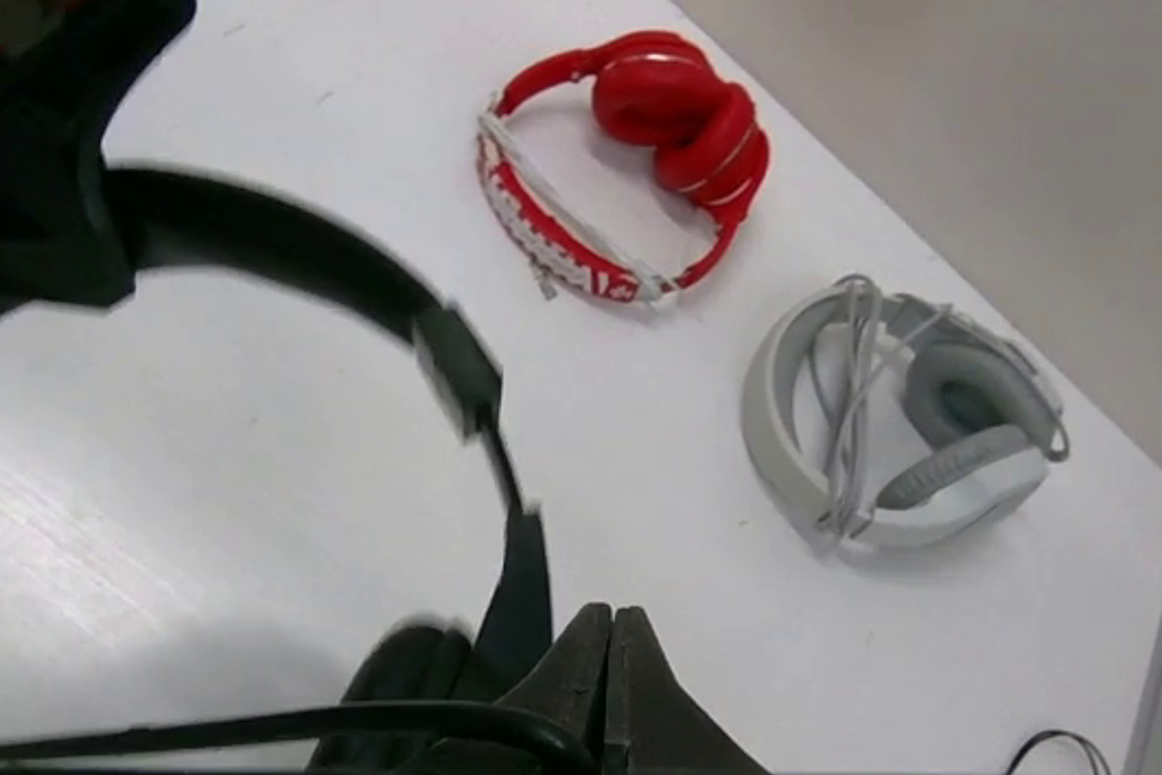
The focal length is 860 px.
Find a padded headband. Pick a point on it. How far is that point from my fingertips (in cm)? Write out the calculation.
Where the fingertips would meet: at (611, 625), depth: about 14.9 cm
Padded headband: at (657, 95), depth: about 55.8 cm
Forward = object depth - fingertip depth = 55.8 - 14.9 = 40.9 cm
Right of the fingertips: about 1.4 cm
Down from the fingertips: about -29.3 cm
Distance = sqrt(forward^2 + right^2 + down^2) = sqrt(40.9^2 + 1.4^2 + (-29.3)^2) = 50.3 cm
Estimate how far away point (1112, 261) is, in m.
0.672
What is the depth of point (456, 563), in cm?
47.1
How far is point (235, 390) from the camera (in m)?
0.451
